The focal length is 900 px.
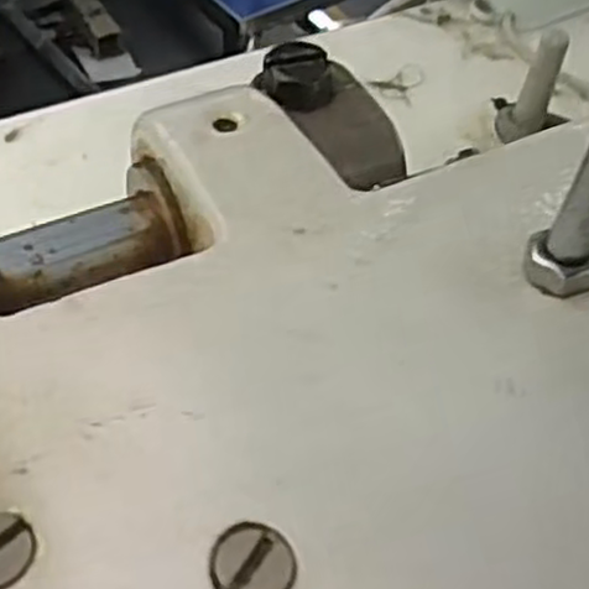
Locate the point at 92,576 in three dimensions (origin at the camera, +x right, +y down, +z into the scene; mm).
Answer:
(-18, 25, 79)

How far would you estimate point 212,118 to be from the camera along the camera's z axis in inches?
5.09

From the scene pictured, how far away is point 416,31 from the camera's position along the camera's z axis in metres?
0.528

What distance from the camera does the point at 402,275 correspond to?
109mm

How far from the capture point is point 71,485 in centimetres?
8.5

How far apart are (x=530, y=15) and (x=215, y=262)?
48.3 cm

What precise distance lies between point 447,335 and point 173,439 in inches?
1.33

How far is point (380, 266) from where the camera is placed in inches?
4.33

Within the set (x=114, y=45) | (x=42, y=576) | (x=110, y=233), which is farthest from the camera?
(x=114, y=45)

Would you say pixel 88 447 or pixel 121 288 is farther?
pixel 121 288

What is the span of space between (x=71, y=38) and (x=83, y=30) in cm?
2.9

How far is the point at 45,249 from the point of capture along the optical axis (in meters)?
0.126

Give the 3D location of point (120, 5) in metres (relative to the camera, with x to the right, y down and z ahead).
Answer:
(-0.352, -0.583, 1.823)

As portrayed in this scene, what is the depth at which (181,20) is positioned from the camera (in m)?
1.815

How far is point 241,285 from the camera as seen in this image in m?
0.109

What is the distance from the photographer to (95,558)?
0.080m

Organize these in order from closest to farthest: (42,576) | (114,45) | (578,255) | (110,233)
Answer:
(42,576) < (578,255) < (110,233) < (114,45)

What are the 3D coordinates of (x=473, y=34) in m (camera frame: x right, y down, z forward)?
(0.103, -0.151, 0.532)

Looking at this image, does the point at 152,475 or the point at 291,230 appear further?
the point at 291,230

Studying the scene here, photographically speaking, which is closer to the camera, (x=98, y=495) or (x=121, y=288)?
(x=98, y=495)

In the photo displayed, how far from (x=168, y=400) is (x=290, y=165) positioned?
4.4cm

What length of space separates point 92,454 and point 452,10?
50.5 centimetres

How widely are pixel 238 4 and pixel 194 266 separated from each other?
1.028m
